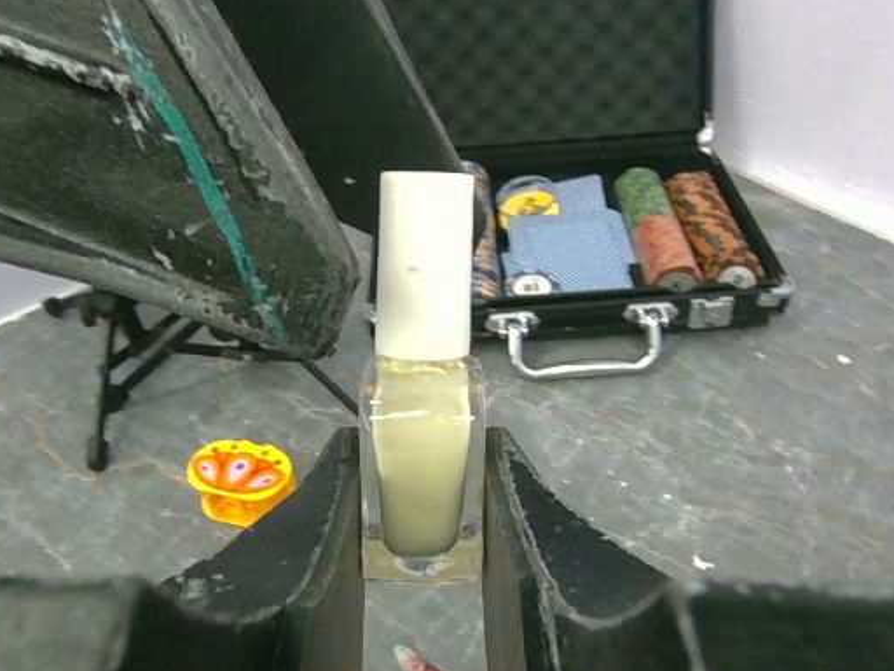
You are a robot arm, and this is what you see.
With the gripper opened to 3 cm, will the white cylindrical cap fit between the fingers? Reply YES or NO.
YES
The length of the bottle is what?
6.5 cm
Measure the width of the bottle from the image.
1.9 cm
Compute the norm of the vector from the white cylindrical cap @ 426,198 to the bottle @ 421,455.
4.0 cm
